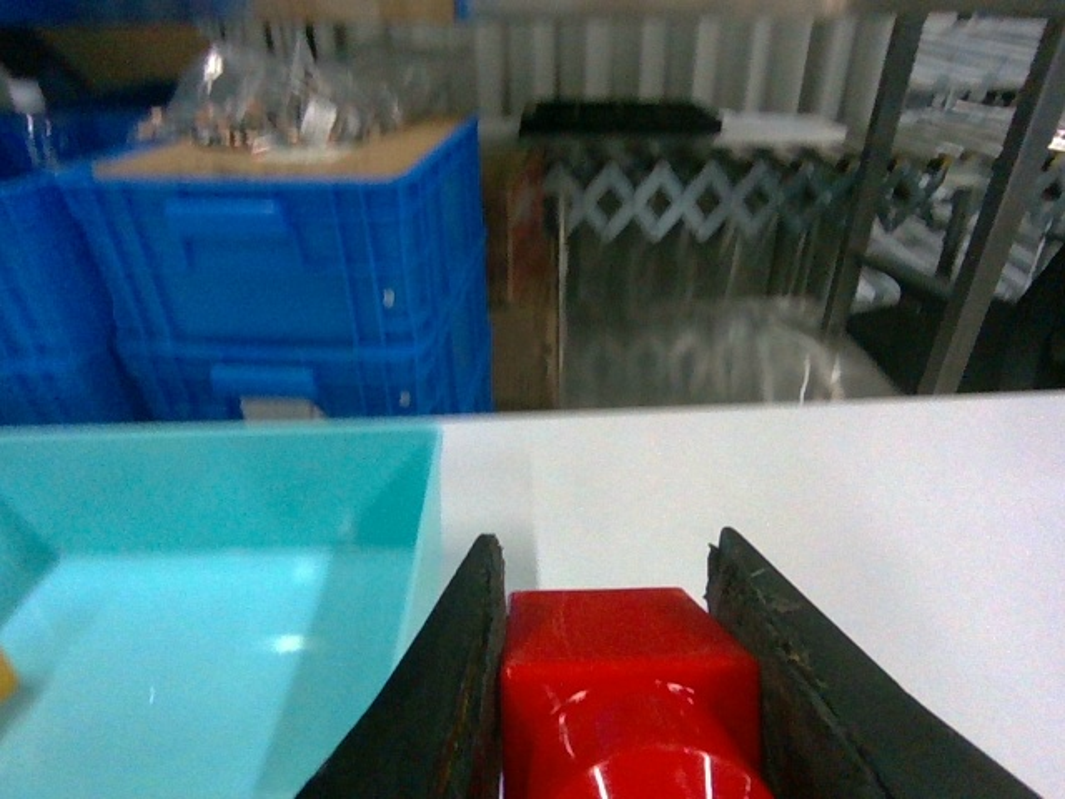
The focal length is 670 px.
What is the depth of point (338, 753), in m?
0.062
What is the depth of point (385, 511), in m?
0.446
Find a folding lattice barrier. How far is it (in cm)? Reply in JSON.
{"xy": [699, 218], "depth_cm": 149.6}
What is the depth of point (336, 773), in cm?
6.0
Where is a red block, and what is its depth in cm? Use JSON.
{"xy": [624, 689], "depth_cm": 7.7}
